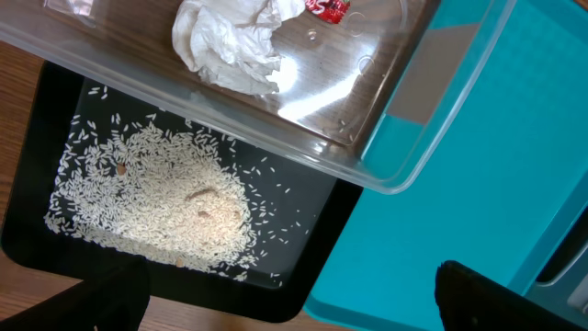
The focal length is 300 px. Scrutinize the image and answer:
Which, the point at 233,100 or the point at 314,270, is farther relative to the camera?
the point at 314,270

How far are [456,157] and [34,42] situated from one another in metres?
0.369

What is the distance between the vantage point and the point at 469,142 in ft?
1.085

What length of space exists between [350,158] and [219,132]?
12.7 centimetres

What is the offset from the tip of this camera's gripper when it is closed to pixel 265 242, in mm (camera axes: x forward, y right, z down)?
(225, -32, 47)

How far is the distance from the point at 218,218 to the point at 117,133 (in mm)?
121

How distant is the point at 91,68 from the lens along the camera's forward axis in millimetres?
166

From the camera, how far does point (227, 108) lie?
0.261 m

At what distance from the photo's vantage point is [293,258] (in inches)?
13.14

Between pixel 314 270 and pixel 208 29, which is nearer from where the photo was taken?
pixel 208 29

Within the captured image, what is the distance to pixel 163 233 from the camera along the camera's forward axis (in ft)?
0.973

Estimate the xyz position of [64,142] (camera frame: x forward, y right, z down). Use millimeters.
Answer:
(259, -202, -21)

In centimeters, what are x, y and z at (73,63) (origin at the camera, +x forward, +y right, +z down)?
(16.3, -12.2, -5.7)

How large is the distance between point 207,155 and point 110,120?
0.286ft

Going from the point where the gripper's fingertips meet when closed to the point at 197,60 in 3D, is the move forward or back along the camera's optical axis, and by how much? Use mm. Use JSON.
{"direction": "forward", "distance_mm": 117}

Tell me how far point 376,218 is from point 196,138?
21.1 centimetres

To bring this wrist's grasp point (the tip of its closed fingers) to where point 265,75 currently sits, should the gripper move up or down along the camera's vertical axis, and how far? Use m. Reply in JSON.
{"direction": "up", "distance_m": 0.107}

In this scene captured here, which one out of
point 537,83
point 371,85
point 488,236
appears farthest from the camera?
point 488,236

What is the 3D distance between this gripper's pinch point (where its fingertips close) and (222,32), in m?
0.174

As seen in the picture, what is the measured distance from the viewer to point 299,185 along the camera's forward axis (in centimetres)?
30.9

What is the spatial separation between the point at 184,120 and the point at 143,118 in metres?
0.034

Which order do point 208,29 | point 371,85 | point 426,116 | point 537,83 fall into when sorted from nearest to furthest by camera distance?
point 208,29, point 426,116, point 371,85, point 537,83

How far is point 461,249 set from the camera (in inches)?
14.64

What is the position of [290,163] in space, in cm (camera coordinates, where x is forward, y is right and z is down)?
(30.0, -0.5, -0.3)

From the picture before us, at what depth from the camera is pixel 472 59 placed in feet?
0.669

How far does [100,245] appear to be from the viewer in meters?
0.291

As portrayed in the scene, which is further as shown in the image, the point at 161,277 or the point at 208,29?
the point at 161,277
